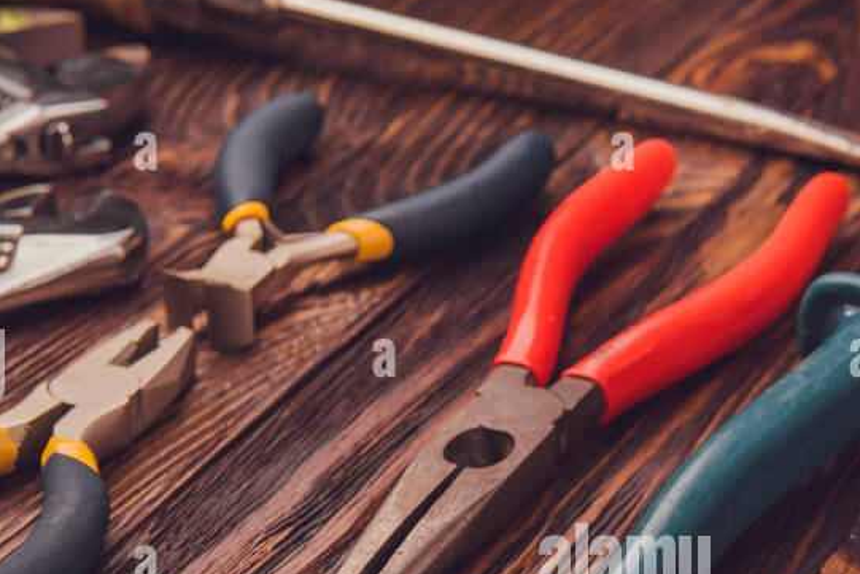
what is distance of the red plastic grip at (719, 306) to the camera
About 48 centimeters.
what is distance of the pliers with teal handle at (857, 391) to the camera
About 44 centimeters.
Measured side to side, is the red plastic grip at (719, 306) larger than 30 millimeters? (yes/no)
No.
